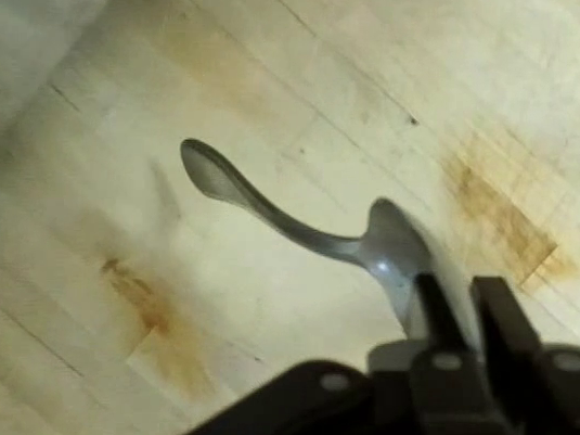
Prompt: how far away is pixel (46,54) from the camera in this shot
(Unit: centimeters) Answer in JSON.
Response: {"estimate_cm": 26.7}

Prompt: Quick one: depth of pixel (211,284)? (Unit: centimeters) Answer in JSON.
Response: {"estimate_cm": 34.6}

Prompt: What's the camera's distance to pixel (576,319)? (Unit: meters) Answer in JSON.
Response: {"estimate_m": 0.325}

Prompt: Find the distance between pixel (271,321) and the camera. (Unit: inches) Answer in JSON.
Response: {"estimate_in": 13.6}

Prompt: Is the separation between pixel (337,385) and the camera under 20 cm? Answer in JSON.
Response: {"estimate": true}

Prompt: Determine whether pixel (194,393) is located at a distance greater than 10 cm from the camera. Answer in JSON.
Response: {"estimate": true}

